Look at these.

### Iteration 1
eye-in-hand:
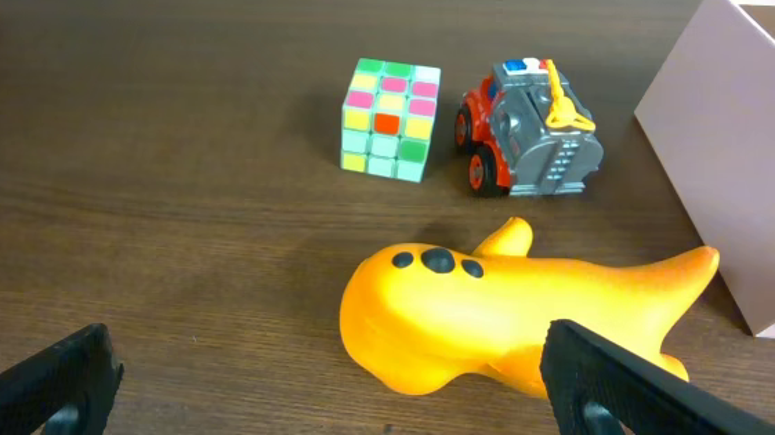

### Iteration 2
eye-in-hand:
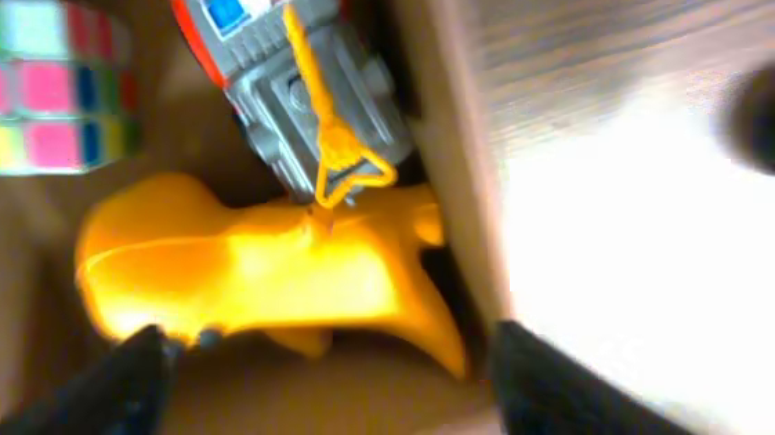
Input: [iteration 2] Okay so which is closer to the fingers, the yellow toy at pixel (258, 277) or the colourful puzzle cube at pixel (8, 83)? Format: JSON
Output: {"estimate": "yellow toy"}
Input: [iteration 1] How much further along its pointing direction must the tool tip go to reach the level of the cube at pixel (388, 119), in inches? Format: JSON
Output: {"estimate_in": 7.8}
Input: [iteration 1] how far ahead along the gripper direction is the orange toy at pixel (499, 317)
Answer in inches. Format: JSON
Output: {"estimate_in": 2.6}
